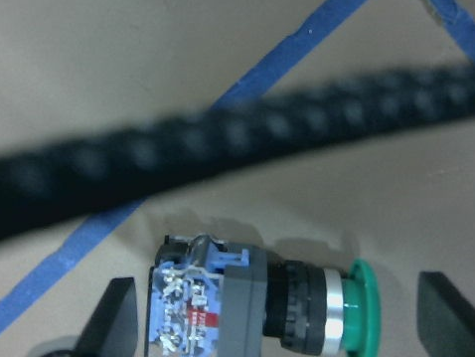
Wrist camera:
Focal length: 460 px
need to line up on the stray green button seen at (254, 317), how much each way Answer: 0.6 centimetres left and 0.8 centimetres down.
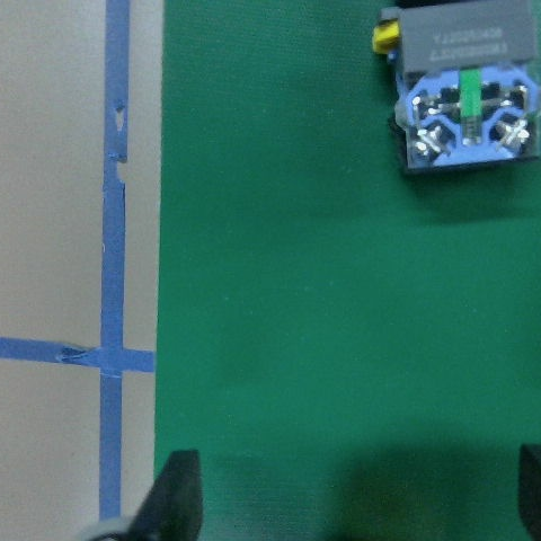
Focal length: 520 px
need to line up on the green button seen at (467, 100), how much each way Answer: 2.5 centimetres right and 10.2 centimetres up.
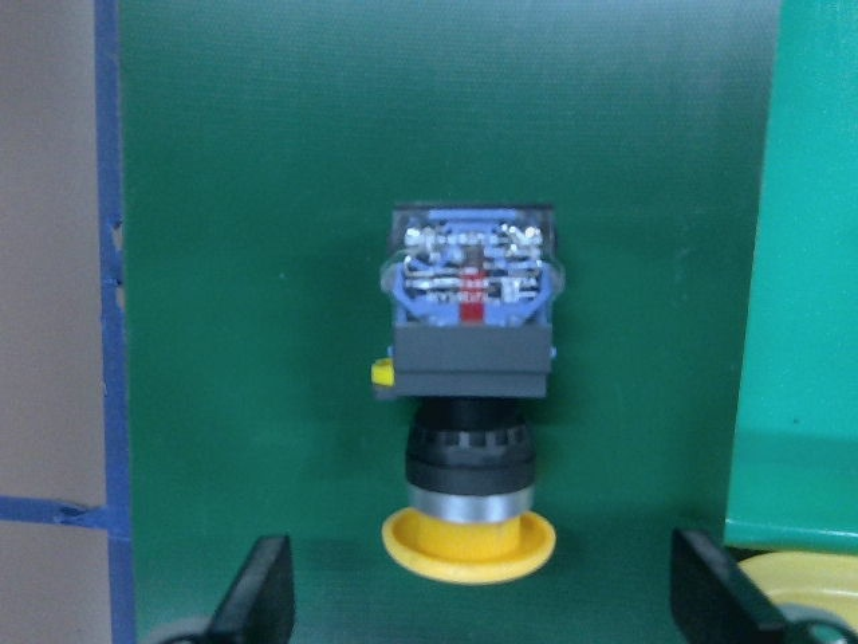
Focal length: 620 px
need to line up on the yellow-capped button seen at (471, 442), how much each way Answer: 0.4 centimetres left and 3.7 centimetres up.
